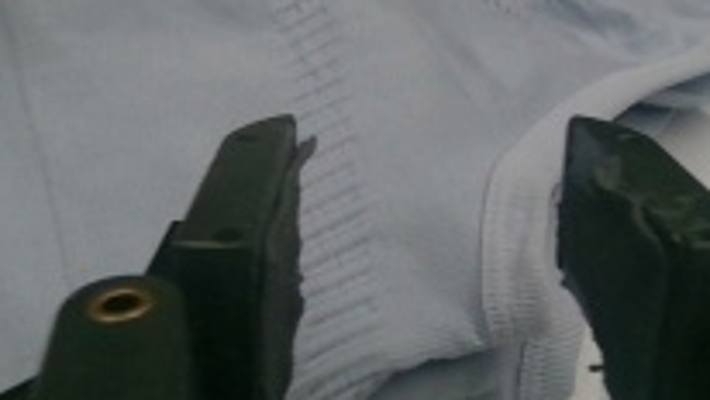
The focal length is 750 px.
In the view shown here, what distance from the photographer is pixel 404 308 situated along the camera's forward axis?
0.147 metres

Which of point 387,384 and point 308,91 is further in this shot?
point 308,91

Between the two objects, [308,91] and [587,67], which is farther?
[587,67]

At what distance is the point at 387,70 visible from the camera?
0.611 ft

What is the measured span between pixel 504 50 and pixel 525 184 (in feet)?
0.205

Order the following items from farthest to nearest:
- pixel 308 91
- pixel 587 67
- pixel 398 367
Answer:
pixel 587 67 > pixel 308 91 > pixel 398 367

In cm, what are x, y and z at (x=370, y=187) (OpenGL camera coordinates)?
(0.3, 0.3, -16.4)

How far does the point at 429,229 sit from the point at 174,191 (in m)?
0.056

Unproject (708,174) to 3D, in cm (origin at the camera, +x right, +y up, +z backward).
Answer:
(12.6, 0.9, -26.5)

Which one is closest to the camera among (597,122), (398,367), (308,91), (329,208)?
(597,122)

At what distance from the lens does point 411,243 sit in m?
0.156

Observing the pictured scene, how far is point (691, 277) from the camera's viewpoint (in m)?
0.071

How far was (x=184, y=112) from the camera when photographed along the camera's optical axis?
179 mm

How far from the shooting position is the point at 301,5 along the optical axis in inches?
7.88

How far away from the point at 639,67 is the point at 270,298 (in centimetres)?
18.2

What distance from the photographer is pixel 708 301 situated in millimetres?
72

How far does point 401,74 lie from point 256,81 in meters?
0.036

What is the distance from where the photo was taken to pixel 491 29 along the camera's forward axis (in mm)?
222

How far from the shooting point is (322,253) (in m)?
0.156

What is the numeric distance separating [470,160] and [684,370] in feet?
0.325

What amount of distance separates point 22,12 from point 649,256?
0.557 ft

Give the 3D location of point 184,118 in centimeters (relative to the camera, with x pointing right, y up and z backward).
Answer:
(-4.0, 1.9, -17.8)
